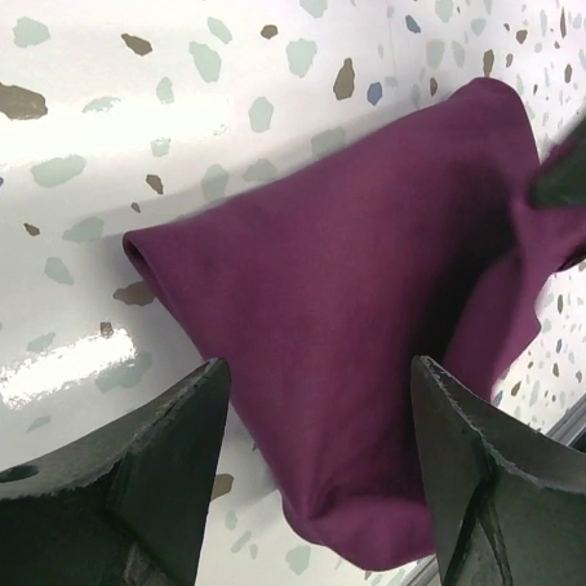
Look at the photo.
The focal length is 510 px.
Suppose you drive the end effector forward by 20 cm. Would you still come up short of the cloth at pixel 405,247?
No.

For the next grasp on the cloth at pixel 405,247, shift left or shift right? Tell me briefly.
Right, judging by the image.

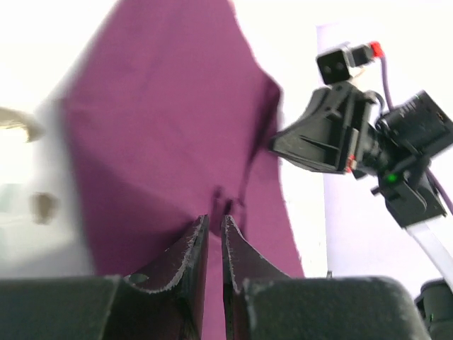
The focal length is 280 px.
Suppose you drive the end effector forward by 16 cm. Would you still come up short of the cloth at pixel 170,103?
No.

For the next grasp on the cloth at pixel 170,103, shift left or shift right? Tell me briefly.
Left, judging by the image.

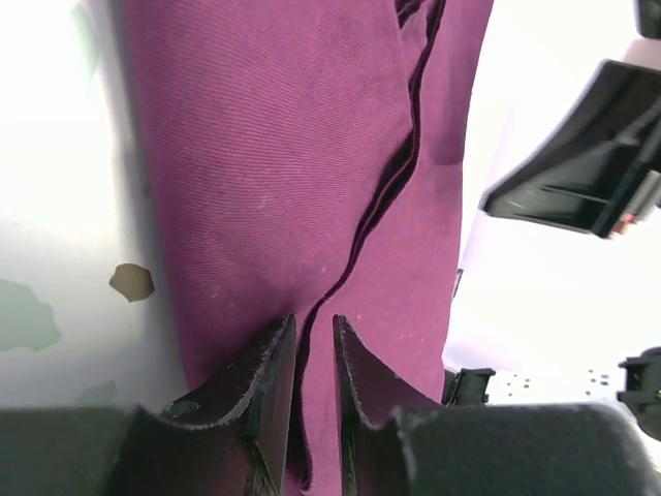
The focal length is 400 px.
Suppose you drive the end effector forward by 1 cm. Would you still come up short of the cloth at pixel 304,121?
Yes.

